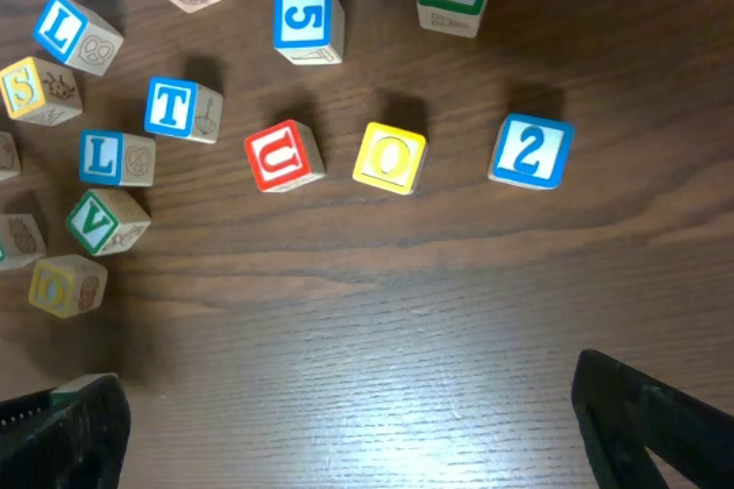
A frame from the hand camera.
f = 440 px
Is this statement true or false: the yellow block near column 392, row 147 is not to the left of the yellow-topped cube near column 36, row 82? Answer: true
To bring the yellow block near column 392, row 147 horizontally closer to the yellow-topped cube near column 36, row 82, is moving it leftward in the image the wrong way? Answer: no
